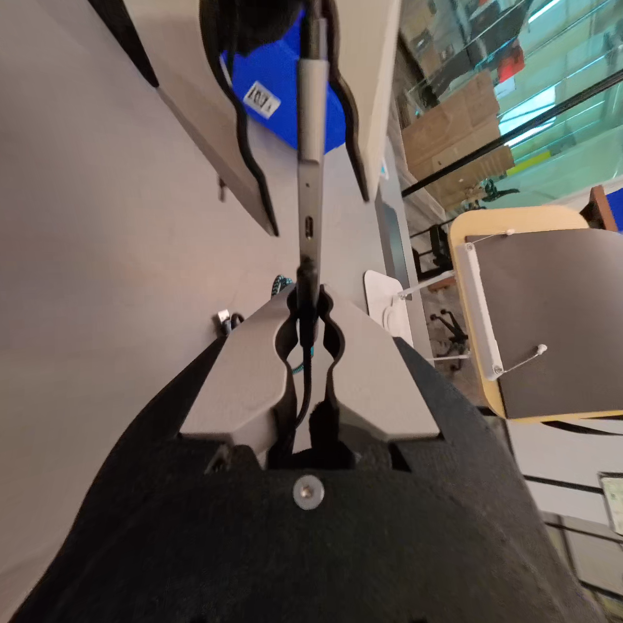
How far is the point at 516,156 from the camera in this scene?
4301 millimetres

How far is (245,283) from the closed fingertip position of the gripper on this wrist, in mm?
176

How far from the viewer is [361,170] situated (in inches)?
4.30

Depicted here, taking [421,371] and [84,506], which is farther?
[421,371]

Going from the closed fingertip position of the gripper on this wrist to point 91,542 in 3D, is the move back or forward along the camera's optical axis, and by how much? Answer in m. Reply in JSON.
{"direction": "back", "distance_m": 0.106}

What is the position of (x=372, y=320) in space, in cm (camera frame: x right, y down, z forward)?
(2.4, 0.4, 10.3)

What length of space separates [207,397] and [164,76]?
0.104 meters

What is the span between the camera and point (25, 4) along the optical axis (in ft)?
0.692

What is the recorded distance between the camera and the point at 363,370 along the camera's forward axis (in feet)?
0.264

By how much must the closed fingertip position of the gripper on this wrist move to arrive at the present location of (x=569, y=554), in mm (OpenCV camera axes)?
(3667, 3466, 3562)

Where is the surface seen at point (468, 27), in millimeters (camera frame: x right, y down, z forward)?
(2369, -4295, 3947)

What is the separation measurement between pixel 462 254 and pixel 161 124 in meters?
0.437

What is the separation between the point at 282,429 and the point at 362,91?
0.115 metres

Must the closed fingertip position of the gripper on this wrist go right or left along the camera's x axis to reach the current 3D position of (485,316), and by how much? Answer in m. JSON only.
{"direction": "right", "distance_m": 0.255}

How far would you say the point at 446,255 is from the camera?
2047mm

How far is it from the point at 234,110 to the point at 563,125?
6.134 metres

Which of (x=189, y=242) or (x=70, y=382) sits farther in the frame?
(x=189, y=242)

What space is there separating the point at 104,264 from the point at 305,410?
200 millimetres

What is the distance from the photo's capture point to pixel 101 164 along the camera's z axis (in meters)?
0.227

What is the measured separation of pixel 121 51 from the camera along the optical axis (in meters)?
0.260

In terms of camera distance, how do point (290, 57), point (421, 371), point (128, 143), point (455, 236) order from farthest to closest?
point (455, 236), point (290, 57), point (128, 143), point (421, 371)

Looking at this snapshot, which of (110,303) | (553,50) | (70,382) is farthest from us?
(553,50)

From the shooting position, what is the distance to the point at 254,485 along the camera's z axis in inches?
1.98

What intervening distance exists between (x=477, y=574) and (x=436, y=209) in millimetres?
4511

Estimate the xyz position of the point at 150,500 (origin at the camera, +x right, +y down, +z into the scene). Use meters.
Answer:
(-0.032, 0.037, 0.051)

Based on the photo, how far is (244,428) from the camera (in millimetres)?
64
